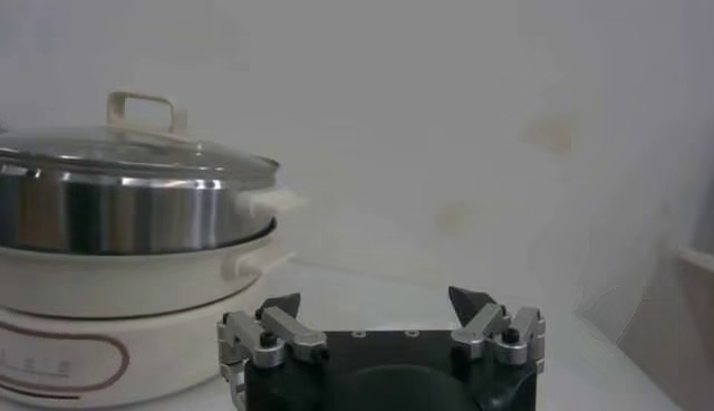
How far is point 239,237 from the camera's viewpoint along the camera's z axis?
0.350m

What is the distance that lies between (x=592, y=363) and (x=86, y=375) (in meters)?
0.589

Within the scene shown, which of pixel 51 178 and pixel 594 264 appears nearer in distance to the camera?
pixel 51 178

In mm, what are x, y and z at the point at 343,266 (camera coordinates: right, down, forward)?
(-33, 106, 728)

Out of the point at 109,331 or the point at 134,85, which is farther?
the point at 134,85

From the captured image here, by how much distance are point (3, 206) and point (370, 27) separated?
1.974 feet

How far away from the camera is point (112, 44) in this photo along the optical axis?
74.1cm

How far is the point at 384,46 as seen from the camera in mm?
675

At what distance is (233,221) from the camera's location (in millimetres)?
341

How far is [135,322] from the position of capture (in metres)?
0.308

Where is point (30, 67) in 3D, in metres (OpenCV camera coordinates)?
(-0.692, -0.304, 0.766)

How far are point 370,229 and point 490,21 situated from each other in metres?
0.428

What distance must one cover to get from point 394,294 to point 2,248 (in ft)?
1.682

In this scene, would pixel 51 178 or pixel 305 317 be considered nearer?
pixel 51 178

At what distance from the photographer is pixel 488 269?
2.287 ft

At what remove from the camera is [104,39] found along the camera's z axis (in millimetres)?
742

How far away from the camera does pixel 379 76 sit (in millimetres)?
683

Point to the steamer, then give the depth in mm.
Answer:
(112, 211), 275 mm
